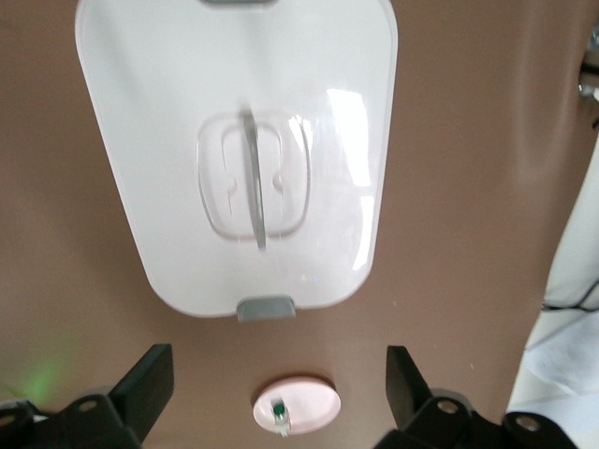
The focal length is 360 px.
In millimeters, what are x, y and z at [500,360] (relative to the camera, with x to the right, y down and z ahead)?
(431, 288, 785)

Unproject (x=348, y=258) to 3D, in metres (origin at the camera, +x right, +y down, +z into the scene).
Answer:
(0.048, 0.031, 0.379)

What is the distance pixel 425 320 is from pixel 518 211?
25.5 centimetres

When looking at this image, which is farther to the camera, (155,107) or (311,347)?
(311,347)

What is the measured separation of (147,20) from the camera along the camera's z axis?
9.63 inches

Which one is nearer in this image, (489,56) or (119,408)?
(119,408)

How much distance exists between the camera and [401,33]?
1.346 ft

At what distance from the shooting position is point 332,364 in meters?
0.721

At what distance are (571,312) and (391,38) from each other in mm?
727

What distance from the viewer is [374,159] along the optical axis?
0.324m

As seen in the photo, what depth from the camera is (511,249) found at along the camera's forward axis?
61.0 cm

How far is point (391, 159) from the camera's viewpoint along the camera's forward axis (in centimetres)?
49.4

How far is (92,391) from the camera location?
67.8 cm

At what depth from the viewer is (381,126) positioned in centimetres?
30.8

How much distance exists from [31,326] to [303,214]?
523 mm

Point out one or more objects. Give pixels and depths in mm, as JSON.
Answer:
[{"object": "green cap", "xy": [279, 413], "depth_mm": 766}, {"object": "pink plate", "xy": [314, 403], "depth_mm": 770}, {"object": "white box", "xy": [140, 140], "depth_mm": 289}]

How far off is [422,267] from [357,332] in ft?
0.580

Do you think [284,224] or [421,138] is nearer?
[284,224]
